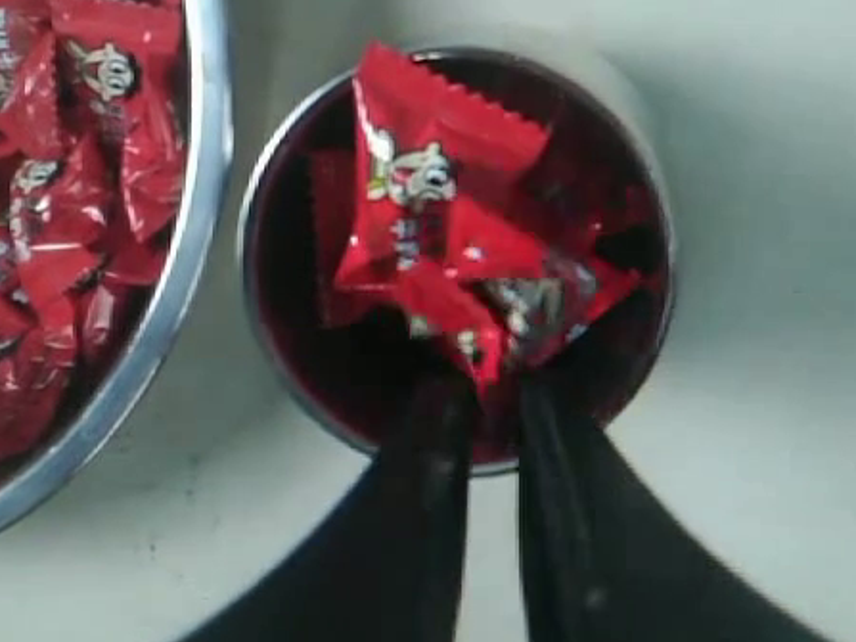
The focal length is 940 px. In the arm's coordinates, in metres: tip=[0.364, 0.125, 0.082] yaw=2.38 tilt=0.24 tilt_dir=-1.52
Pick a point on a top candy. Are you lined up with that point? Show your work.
Top candy: at (426, 223)
Going straight down, the gripper lands at: (565, 251)
Gap right in the picture ~ -0.011 m
Gap up in the picture ~ 0.025 m
Picture right, in the arm's axes = (cos(yaw), sin(yaw)) = (cos(2.38), sin(2.38)) = (-0.724, 0.690)
Picture up, in the arm's axes = (-sin(yaw), cos(yaw)) = (-0.690, -0.724)
Move = gap right * picture right + gap up * picture up = -0.011 * (-0.724, 0.690) + 0.025 * (-0.690, -0.724) = (-0.009, -0.026) m
Goal = tip + move = (0.364, 0.125) + (-0.009, -0.026) = (0.355, 0.099) m
Length of the move = sqrt((-0.009)**2 + (-0.026)**2) = 0.028 m
Lined up (within 0.02 m)? 0.028 >= 0.02, so no
